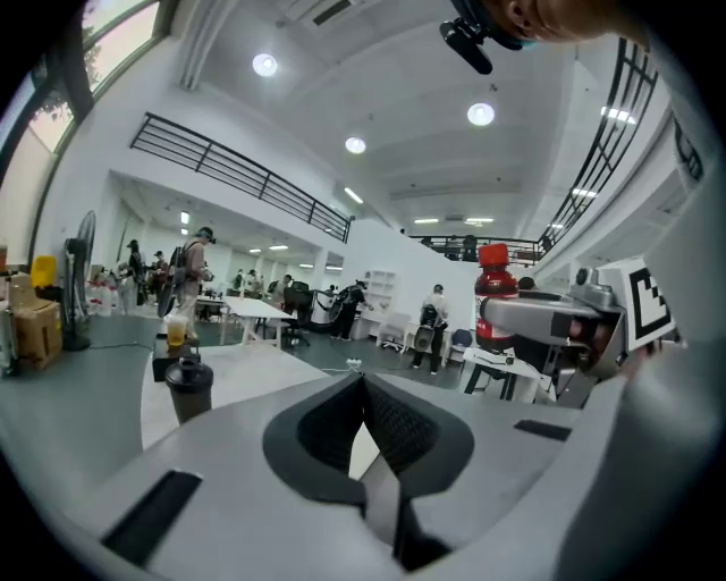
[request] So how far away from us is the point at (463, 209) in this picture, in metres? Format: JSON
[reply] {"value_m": 6.62}
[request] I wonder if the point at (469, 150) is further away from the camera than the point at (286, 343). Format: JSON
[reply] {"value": true}
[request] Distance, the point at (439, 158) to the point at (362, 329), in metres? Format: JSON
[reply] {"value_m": 5.95}
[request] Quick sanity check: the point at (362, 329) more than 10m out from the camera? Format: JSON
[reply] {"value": false}
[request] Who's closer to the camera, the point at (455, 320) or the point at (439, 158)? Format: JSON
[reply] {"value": "point at (455, 320)"}
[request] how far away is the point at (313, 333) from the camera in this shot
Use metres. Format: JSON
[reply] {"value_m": 4.22}
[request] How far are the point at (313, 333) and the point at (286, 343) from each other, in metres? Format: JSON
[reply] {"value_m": 1.16}
